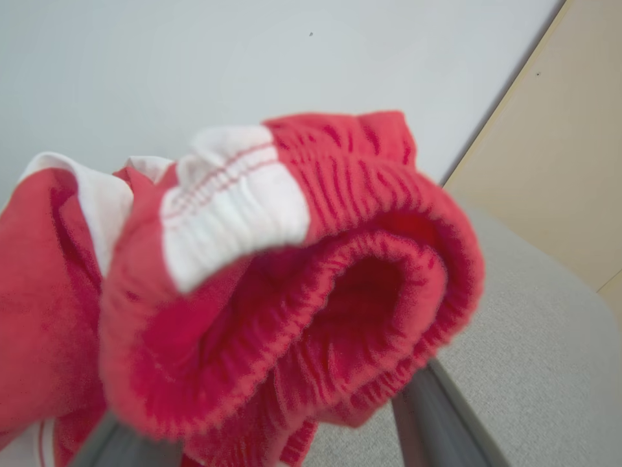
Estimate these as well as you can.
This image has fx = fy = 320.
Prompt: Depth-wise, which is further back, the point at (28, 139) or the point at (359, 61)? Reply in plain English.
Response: Of the point at (28, 139) and the point at (359, 61), the more remote from the camera is the point at (359, 61).

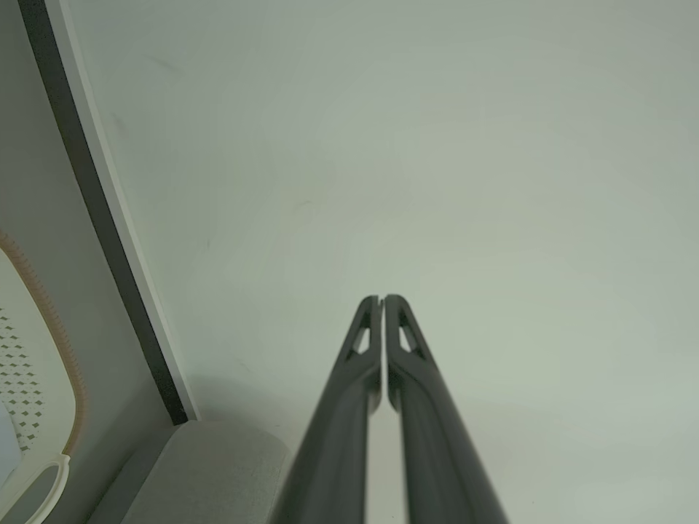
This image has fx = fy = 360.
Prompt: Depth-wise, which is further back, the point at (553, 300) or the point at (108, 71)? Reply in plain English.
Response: Of the point at (553, 300) and the point at (108, 71), the more remote from the camera is the point at (553, 300).

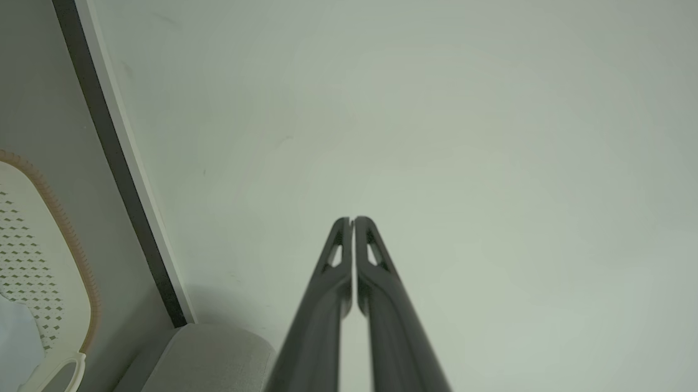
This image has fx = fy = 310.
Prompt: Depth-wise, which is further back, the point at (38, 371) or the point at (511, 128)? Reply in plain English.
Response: Of the point at (38, 371) and the point at (511, 128), the more remote from the camera is the point at (511, 128).

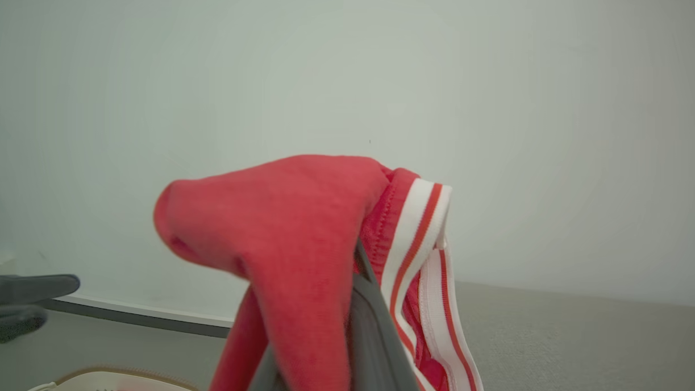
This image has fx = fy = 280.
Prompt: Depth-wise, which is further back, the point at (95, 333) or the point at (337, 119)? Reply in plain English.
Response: Of the point at (95, 333) and the point at (337, 119), the more remote from the camera is the point at (95, 333).

